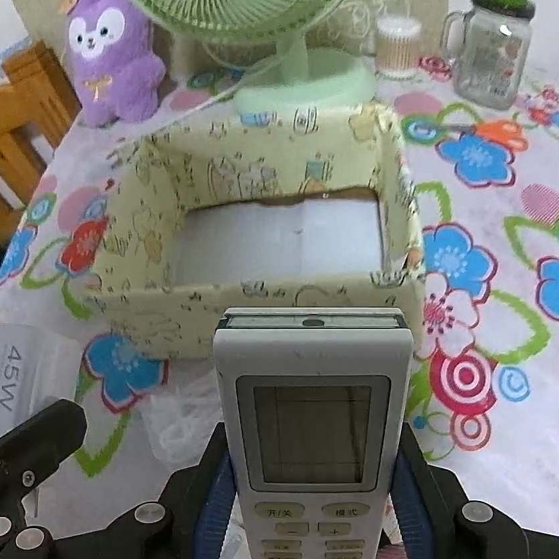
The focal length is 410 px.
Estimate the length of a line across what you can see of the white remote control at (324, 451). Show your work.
Physical size ≈ 4.1 cm
Edge pixels: (230, 451), (396, 451)
Size in the image = 396 - 230 = 166 px
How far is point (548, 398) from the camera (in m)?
0.262
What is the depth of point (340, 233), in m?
0.331
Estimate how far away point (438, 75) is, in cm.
44.6
